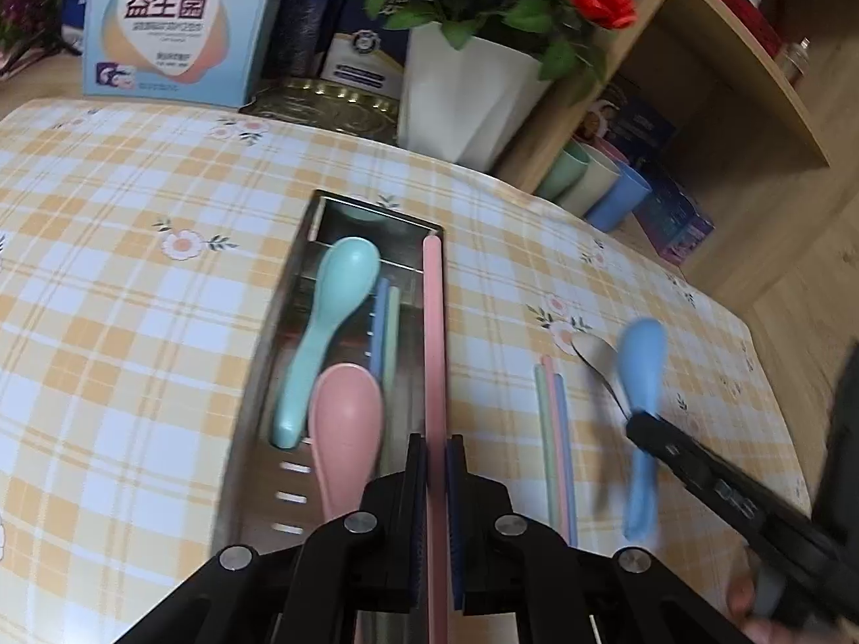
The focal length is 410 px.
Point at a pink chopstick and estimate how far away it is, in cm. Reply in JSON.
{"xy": [433, 331], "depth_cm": 13.8}
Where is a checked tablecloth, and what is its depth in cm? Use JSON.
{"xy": [107, 312], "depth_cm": 18.2}
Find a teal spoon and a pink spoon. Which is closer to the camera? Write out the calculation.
Teal spoon: at (331, 324), depth ≈ 22.4 cm
Pink spoon: at (344, 422), depth ≈ 19.6 cm
Depths: 19.6 < 22.4
Closer to the camera: pink spoon
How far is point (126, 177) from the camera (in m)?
0.24
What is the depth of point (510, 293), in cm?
33.8
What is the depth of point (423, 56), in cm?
33.9
